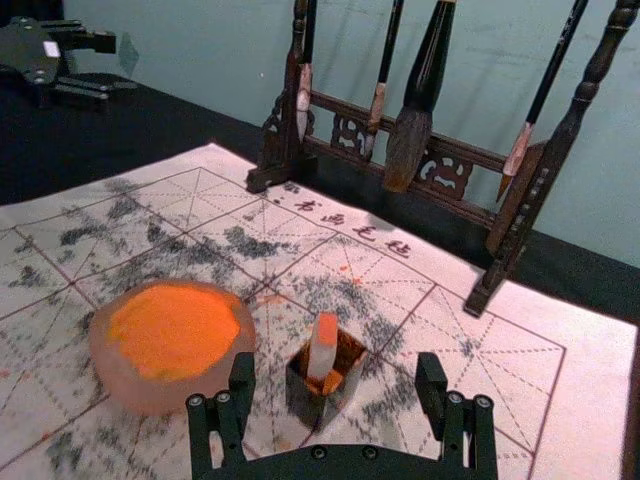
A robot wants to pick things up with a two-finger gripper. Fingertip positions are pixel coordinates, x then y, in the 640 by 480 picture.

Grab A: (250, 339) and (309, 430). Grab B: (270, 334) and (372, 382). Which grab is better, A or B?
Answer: B

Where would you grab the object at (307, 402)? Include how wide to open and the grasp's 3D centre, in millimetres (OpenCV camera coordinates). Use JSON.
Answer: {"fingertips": [[302, 314], [348, 425]], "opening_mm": 68, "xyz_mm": [2, 61, 196]}

